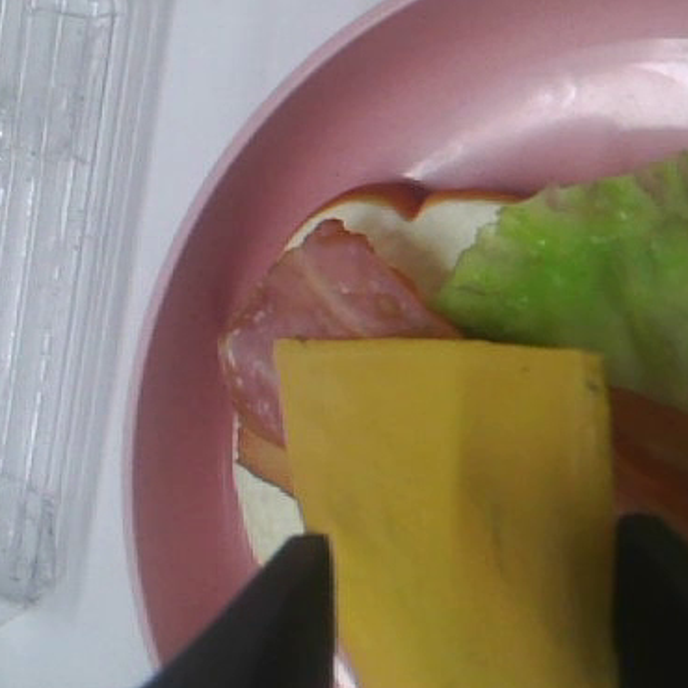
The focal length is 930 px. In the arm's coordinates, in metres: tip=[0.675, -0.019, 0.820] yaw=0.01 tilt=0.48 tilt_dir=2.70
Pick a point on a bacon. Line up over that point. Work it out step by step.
Bacon: pixel (330, 291)
Going straight down, the gripper lands at: (479, 571)
Error right in the picture ≈ -0.048 m
Error up in the picture ≈ 0.032 m
Picture right, in the arm's axes = (cos(yaw), sin(yaw)) = (cos(0.01), sin(0.01)) = (1.000, 0.010)
Picture up, in the arm's axes = (-sin(yaw), cos(yaw)) = (-0.010, 1.000)
Move = error right × picture right + error up × picture up = -0.048 × (1.000, 0.010) + 0.032 × (-0.010, 1.000) = (-0.048, 0.032) m
Goal = tip + move = (0.675, -0.019) + (-0.048, 0.032) = (0.627, 0.013) m
Distance to move = √((-0.048)² + 0.032²) = 0.058 m
Lined up already (within 0.02 m)? 0.058 ≥ 0.02, so no
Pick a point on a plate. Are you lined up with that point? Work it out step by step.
Plate: pixel (540, 64)
Going straight down, the gripper lands at: (479, 571)
Error right in the picture ≈ -0.016 m, after correcting for the viewing angle (in raw pixels, the point is right of the landing spot)
Error up in the picture ≈ 0.076 m
Picture right, in the arm's axes = (cos(yaw), sin(yaw)) = (cos(0.01), sin(0.01)) = (1.000, 0.010)
Picture up, in the arm's axes = (-sin(yaw), cos(yaw)) = (-0.010, 1.000)
Move = error right × picture right + error up × picture up = -0.016 × (1.000, 0.010) + 0.076 × (-0.010, 1.000) = (-0.017, 0.076) m
Goal = tip + move = (0.675, -0.019) + (-0.017, 0.076) = (0.658, 0.057) m
Distance to move = √((-0.017)² + 0.076²) = 0.078 m
Lined up (within 0.02 m)? 0.078 ≥ 0.02, so no
